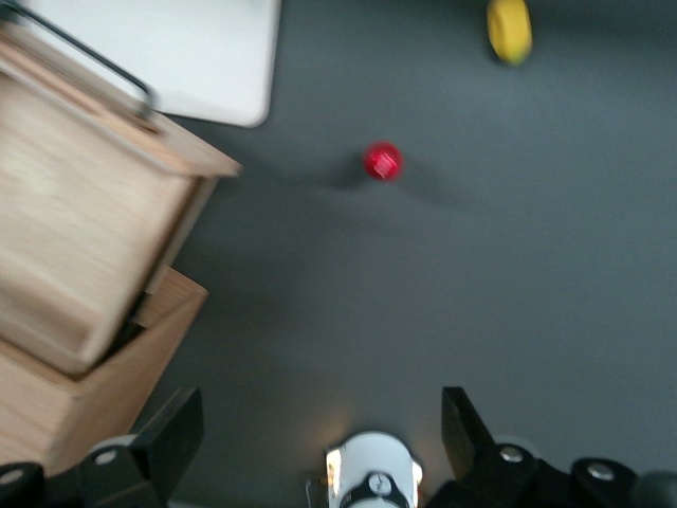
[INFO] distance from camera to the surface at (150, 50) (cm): 62
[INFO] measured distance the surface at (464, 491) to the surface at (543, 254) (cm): 68
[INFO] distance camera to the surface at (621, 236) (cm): 67
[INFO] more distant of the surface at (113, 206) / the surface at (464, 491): surface at (113, 206)
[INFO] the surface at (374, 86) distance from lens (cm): 62
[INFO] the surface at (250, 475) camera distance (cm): 82
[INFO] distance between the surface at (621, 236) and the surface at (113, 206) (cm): 74
